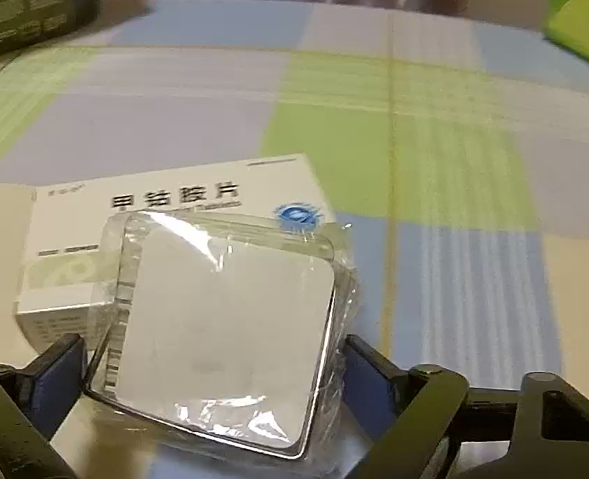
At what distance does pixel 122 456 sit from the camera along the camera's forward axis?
0.15 meters

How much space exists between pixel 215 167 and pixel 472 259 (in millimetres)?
119

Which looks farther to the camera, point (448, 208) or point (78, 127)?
point (78, 127)

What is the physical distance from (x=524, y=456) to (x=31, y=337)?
162 millimetres

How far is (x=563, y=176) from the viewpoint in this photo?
0.27 m

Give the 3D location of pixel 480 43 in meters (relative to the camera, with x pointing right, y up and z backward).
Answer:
(0.160, 0.160, -0.399)

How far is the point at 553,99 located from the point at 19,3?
40.4 cm

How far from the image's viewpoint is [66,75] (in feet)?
1.08

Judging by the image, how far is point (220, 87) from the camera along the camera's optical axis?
31.8 centimetres

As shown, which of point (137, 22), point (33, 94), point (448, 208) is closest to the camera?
point (448, 208)

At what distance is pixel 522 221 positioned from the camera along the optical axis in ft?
0.80

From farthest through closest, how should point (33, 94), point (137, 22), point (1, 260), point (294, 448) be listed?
point (137, 22), point (33, 94), point (1, 260), point (294, 448)

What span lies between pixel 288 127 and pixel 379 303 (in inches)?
4.99

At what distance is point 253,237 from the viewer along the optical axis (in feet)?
0.45

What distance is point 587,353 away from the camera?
0.19 m

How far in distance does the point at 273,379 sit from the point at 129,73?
27.2cm

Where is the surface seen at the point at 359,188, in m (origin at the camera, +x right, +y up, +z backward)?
(0.032, 0.024, -0.253)

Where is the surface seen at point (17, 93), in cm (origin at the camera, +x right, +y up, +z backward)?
(-18.7, 10.0, -31.3)

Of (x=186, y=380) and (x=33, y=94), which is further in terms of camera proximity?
(x=33, y=94)

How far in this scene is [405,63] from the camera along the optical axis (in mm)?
357

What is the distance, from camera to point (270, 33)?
1.267 feet

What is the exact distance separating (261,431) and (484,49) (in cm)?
36.8

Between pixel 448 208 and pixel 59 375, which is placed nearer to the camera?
pixel 59 375
